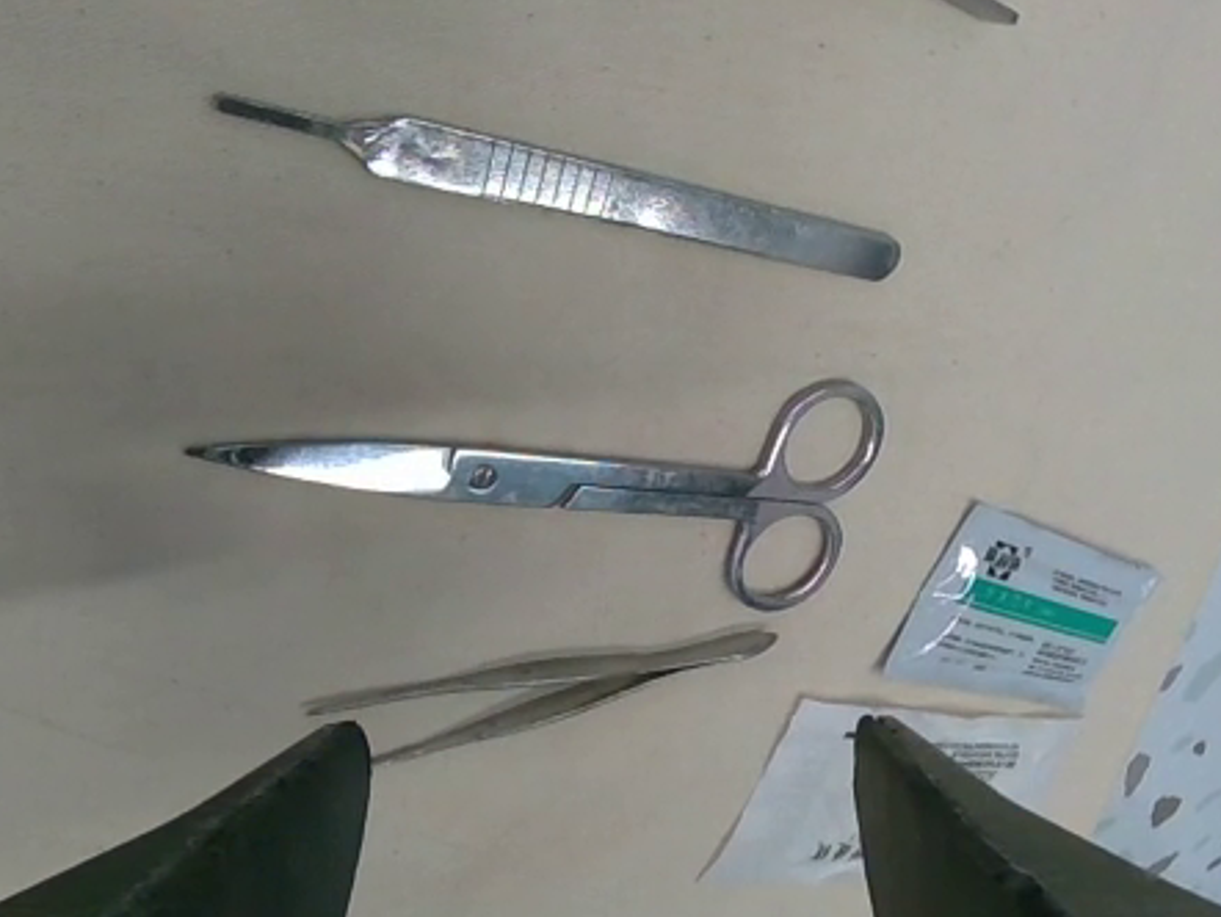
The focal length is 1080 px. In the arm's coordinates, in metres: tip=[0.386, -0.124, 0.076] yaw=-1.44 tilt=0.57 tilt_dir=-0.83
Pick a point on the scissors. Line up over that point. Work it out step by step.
Scissors: pixel (479, 476)
Where the gripper would land: (467, 541)
Gap right in the image ≈ 0.003 m
Gap up in the image ≈ 0.013 m
Image right, in the arm's axes = (cos(yaw), sin(yaw)) = (cos(-1.44), sin(-1.44)) = (0.130, -0.991)
Image up, in the arm's axes = (-sin(yaw), cos(yaw)) = (0.991, 0.130)
Move = gap right · image right + gap up · image up = 0.003 · (0.130, -0.991) + 0.013 · (0.991, 0.130) = (0.013, -0.001) m
New position = tip + move = (0.386, -0.124) + (0.013, -0.001) = (0.399, -0.125) m
Distance to move = √(0.013² + (-0.001)²) = 0.013 m
Already lined up (within 0.02 m)? 0.013 < 0.02, so yes
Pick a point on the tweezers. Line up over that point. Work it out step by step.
Tweezers: pixel (578, 683)
Where the gripper would land: (467, 541)
Gap right in the image ≈ 0.021 m
Gap up in the image ≈ -0.040 m
Image right, in the arm's axes = (cos(yaw), sin(yaw)) = (cos(-1.44), sin(-1.44)) = (0.130, -0.991)
Image up, in the arm's axes = (-sin(yaw), cos(yaw)) = (0.991, 0.130)
Move = gap right · image right + gap up · image up = 0.021 · (0.130, -0.991) + (-0.040) · (0.991, 0.130) = (-0.037, -0.026) m
New position = tip + move = (0.386, -0.124) + (-0.037, -0.026) = (0.349, -0.150) m
Distance to move = √((-0.037)² + (-0.026)²) = 0.045 m
Already lined up (within 0.02 m)? 0.045 ≥ 0.02, so no
